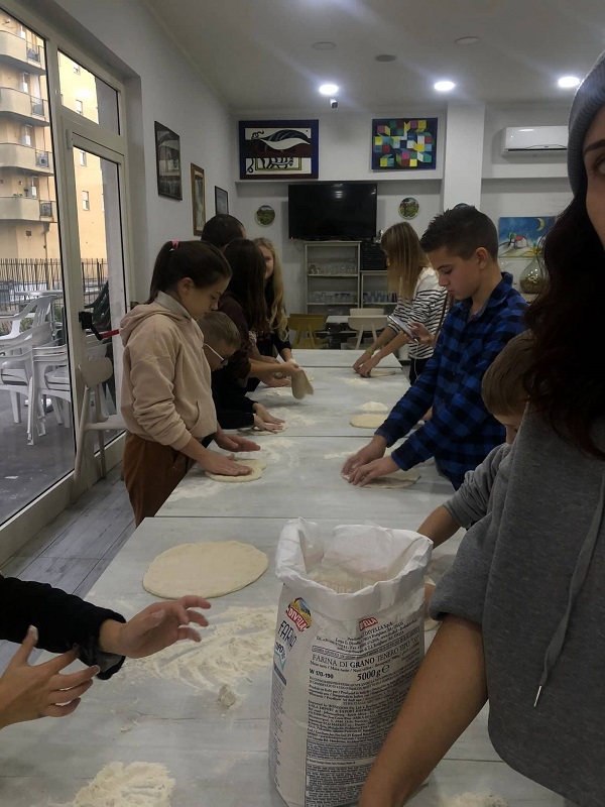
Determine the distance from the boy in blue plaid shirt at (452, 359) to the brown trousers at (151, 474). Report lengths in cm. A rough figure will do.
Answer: 97 cm
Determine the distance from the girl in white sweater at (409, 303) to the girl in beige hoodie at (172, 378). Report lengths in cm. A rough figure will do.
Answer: 183 cm
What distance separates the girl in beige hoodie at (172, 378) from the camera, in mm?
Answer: 2510 mm
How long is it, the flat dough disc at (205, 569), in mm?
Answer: 277 mm
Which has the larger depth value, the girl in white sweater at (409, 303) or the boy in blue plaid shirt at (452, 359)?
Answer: the girl in white sweater
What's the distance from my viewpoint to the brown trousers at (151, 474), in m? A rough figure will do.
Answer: 2.63 m
